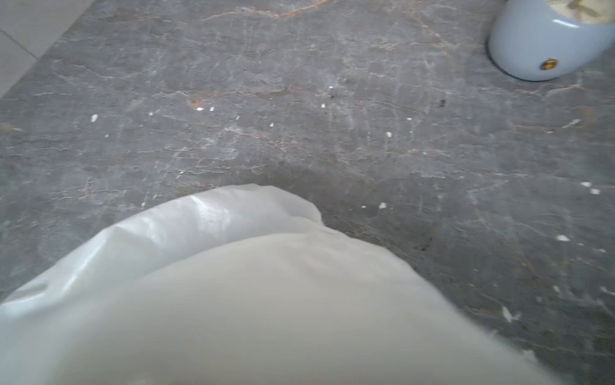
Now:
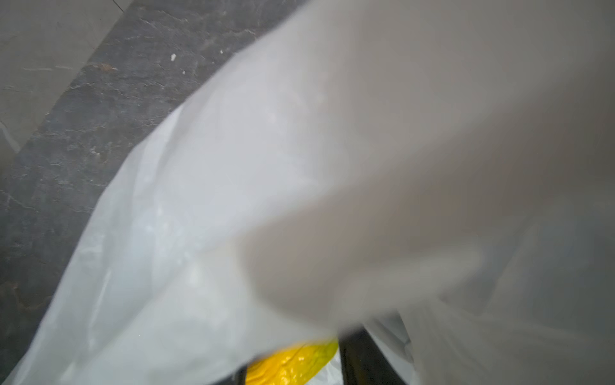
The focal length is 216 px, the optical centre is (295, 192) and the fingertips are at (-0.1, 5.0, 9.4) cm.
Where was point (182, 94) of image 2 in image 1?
[104, 161]
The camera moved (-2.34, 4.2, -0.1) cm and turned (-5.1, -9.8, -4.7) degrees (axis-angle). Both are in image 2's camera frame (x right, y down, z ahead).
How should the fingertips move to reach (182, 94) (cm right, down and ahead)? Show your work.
Same point in image 1: (104, 161)
Lens distortion: small, but non-square pixels can throw off triangulation
Depth by eye ≈ 26.2 cm
Right of the camera ≈ -13.7 cm
Down from the camera ≈ -11.1 cm
From the fingertips = (right, down, depth) - fingertips = (-13.7, -11.1, 26.2) - (-0.1, 5.0, 9.4) = (-13.6, -16.1, 16.8) cm
If I closed now, would that point be between the fingertips? no
